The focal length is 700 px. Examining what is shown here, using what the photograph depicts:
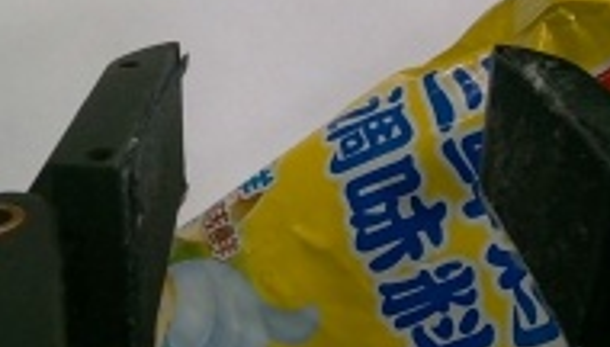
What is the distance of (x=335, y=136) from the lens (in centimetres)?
16.1

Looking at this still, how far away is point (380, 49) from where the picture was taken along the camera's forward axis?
0.366 m

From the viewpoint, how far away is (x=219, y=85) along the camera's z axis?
29.5cm

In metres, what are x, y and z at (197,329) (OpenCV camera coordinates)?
(-0.025, 0.035, 0.163)

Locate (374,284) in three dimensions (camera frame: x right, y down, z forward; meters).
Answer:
(0.014, 0.023, 0.151)

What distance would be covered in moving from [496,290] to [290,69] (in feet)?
0.648

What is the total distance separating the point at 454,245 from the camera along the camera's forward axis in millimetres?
148

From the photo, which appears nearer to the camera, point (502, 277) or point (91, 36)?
point (502, 277)

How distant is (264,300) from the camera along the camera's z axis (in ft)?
0.519

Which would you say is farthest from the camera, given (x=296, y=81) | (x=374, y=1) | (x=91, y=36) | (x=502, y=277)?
(x=374, y=1)

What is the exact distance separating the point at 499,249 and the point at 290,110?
0.180 m

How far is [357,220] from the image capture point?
0.154 meters

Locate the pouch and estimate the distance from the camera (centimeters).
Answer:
[422,249], 15.0 centimeters

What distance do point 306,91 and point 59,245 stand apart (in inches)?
10.21

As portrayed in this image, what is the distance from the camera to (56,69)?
0.251 m

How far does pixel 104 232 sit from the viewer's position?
0.253 feet

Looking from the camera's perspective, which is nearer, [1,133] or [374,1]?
[1,133]

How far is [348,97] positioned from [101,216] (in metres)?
0.268
